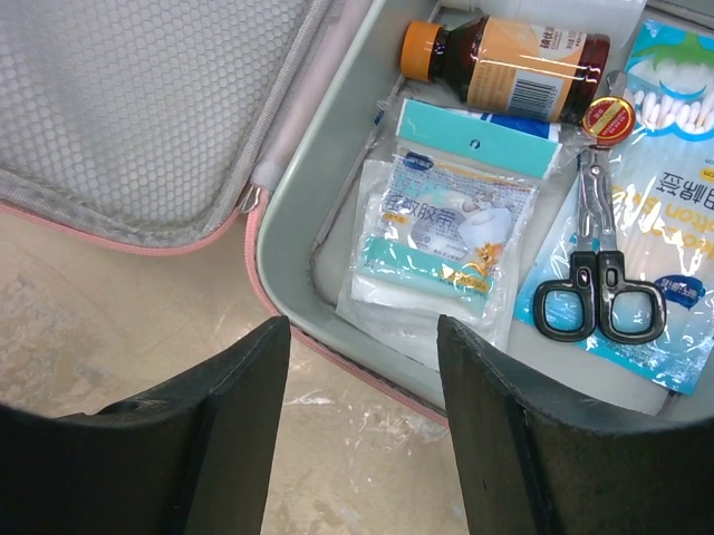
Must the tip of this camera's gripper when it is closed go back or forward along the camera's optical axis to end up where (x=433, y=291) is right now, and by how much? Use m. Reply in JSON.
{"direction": "forward", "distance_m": 0.075}

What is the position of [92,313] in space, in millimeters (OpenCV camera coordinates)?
(-182, 26, 289)

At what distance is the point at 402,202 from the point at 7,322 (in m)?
0.283

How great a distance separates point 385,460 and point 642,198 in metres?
0.198

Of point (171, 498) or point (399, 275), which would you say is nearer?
point (171, 498)

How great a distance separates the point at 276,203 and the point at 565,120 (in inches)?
5.93

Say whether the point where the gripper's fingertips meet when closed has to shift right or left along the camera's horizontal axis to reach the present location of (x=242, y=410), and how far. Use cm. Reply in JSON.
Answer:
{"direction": "left", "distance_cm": 2.5}

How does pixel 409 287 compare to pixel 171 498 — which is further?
pixel 409 287

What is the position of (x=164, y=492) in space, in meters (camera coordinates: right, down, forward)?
(-0.028, 0.031, 0.061)

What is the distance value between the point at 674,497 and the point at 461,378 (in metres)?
0.073

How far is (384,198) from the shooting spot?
235 millimetres

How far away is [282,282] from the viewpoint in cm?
20.9

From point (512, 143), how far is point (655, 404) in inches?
6.08

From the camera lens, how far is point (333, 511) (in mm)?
253

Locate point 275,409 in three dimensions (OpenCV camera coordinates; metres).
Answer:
(-0.027, 0.040, 0.128)

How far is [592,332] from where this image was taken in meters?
0.224

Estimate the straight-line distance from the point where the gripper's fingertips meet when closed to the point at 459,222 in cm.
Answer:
9.9

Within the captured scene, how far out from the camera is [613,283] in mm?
223

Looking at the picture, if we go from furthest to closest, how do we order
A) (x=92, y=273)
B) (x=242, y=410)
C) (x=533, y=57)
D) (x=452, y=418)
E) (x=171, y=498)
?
(x=92, y=273) → (x=533, y=57) → (x=452, y=418) → (x=242, y=410) → (x=171, y=498)

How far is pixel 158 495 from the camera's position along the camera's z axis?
0.060 meters

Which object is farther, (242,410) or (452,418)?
(452,418)

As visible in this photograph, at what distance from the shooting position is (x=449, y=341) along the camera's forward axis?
0.131 m

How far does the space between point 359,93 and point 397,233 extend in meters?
0.072

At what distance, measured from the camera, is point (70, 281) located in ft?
0.963

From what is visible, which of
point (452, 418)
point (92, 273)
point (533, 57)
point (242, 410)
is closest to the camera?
point (242, 410)

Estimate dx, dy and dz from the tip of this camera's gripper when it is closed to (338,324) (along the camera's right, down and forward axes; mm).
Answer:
(-13, 8, 76)

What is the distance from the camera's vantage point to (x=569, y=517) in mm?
61
